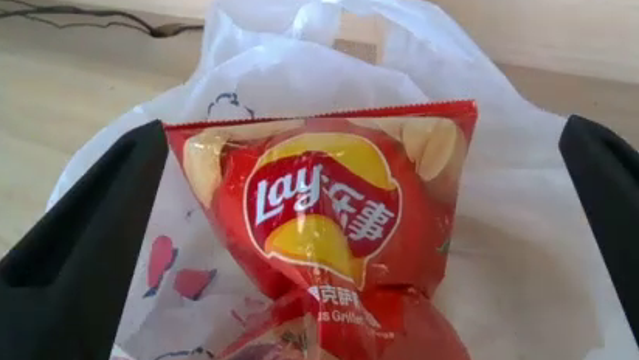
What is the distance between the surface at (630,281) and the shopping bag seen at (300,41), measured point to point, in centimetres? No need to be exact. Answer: My estimate is 25 cm.
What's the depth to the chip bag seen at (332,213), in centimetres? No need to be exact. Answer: 19 cm from the camera.
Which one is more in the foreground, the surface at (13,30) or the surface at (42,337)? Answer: Should be the surface at (42,337).
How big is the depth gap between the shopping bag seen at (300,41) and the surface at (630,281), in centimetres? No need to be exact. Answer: 22 cm behind.
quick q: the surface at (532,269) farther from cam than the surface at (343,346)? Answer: yes
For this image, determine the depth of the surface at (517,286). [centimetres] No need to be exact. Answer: That's 29 cm.
